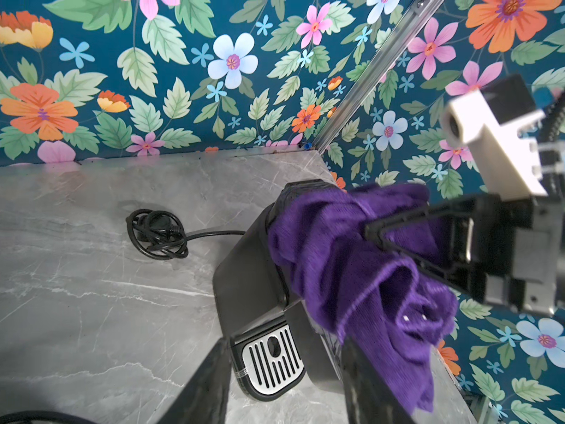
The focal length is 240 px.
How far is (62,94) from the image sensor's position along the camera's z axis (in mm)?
322

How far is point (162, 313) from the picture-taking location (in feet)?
1.105

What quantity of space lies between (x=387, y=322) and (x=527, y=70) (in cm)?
49.7

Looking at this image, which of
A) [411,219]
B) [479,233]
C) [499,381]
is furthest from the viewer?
[499,381]

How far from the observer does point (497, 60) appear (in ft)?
1.330

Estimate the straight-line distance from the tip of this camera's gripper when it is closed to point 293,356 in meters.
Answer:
0.313

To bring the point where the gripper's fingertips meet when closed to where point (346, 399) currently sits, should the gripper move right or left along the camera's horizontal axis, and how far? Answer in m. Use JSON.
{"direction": "right", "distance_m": 0.020}

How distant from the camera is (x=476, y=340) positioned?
1.744ft

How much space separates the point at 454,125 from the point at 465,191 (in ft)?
1.323

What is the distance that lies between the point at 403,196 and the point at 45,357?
0.399 meters

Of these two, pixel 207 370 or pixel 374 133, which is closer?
pixel 207 370

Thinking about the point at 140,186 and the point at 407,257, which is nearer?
the point at 407,257

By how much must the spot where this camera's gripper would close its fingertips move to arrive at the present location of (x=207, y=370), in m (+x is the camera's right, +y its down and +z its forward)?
(-0.027, -0.004, -0.020)

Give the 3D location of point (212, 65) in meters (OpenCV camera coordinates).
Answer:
(-0.110, -0.218, 0.384)

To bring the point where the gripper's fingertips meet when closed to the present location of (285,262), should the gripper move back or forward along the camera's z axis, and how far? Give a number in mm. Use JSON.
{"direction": "forward", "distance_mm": 117}

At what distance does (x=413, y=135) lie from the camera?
54.1 cm

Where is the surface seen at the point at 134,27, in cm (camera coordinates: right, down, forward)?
(-18.0, -21.1, 29.8)

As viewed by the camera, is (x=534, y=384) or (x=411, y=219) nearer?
(x=411, y=219)

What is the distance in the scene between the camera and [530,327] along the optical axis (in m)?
0.454

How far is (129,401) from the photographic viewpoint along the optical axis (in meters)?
0.281

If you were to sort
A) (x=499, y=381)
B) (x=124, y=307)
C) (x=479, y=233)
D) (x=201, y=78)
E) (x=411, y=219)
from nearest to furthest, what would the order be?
(x=479, y=233) < (x=411, y=219) < (x=124, y=307) < (x=201, y=78) < (x=499, y=381)

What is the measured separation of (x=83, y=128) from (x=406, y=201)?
1.482 ft

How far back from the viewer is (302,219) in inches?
7.71

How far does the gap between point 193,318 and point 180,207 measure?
0.177m

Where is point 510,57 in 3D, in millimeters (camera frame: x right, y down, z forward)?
(390, -246, 392)

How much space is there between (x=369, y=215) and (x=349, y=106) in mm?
514

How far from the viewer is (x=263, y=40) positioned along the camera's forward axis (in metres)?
0.387
